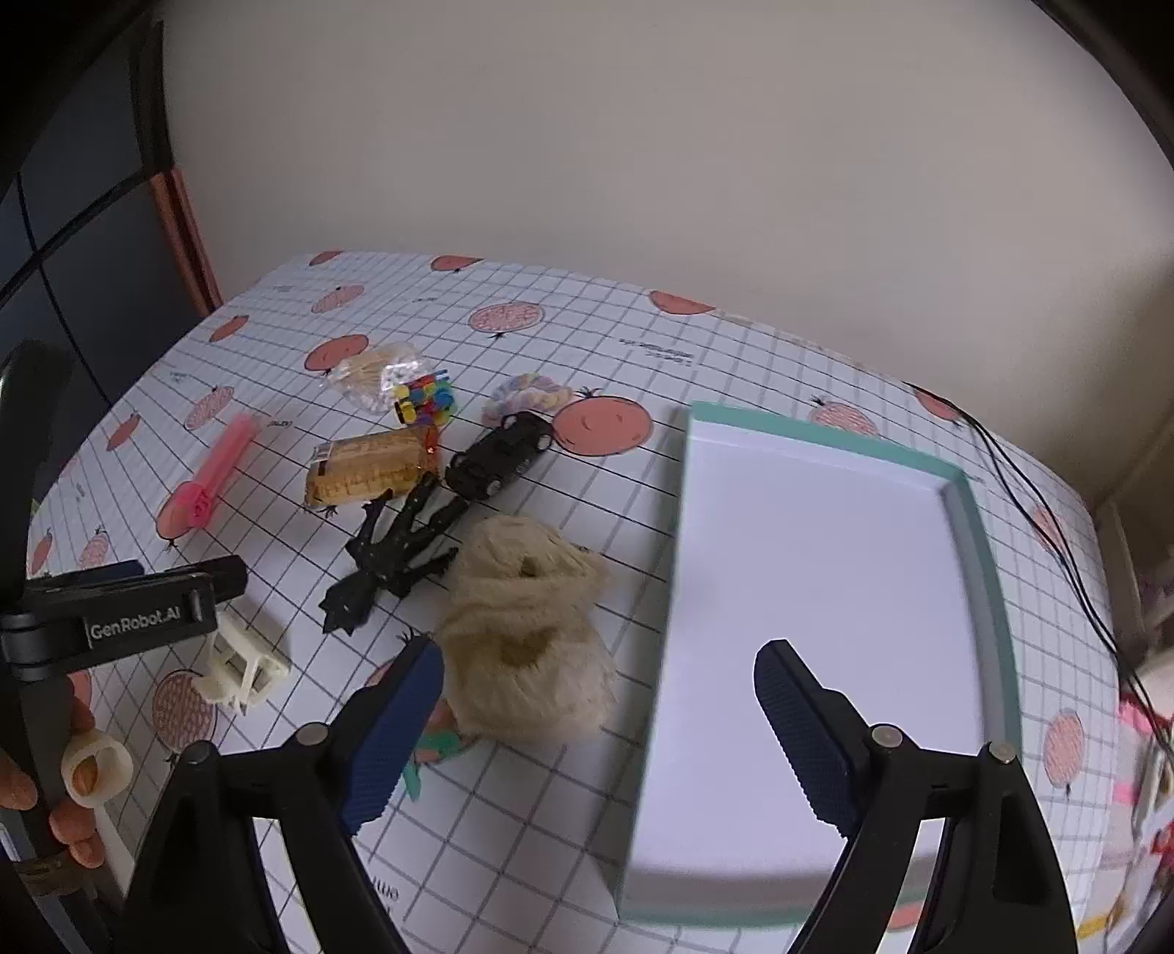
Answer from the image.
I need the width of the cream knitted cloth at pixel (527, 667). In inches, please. Looks like 2.8 inches.
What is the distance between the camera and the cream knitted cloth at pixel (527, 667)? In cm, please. I'd estimate 18.6 centimeters.
